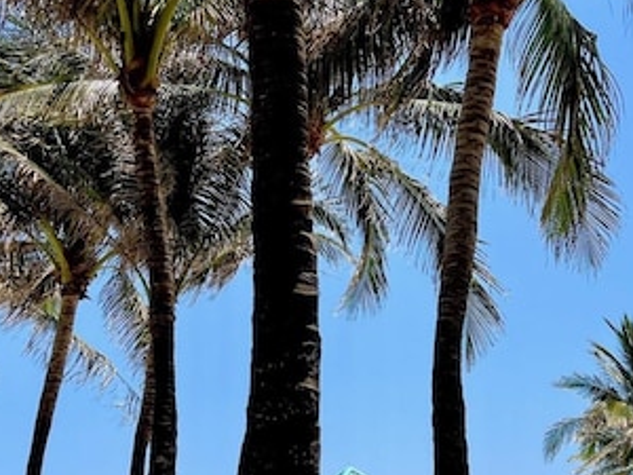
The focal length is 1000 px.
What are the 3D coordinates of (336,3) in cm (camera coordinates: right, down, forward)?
(19, -214, 933)

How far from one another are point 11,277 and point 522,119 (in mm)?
10342

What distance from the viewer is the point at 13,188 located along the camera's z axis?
1529 cm

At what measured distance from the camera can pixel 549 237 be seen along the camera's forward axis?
11.3 m

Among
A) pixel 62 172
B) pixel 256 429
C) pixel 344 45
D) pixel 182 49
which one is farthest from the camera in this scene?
pixel 62 172

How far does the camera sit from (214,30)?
10.9m

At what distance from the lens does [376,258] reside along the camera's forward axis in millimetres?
15802

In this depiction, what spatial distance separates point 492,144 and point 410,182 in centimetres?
278

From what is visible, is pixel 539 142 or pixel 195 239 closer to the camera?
pixel 539 142

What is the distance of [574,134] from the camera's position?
10080 millimetres

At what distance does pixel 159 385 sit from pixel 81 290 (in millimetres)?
7151

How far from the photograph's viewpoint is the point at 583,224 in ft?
36.9

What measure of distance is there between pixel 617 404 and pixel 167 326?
27.4 m

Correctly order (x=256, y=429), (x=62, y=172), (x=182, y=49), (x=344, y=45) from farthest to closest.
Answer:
(x=62, y=172) → (x=182, y=49) → (x=344, y=45) → (x=256, y=429)

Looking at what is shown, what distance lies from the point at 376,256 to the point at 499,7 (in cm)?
811

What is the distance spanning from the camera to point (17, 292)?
18.6 m

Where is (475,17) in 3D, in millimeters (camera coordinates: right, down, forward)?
(1275, -1742, 8041)

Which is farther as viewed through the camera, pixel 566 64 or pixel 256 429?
pixel 566 64

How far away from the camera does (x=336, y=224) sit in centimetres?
1659

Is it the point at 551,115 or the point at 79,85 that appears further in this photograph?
the point at 79,85

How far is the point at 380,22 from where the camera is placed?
970cm

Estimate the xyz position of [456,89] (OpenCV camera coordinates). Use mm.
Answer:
(1908, -1990, 13603)

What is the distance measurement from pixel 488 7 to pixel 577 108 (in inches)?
99.0
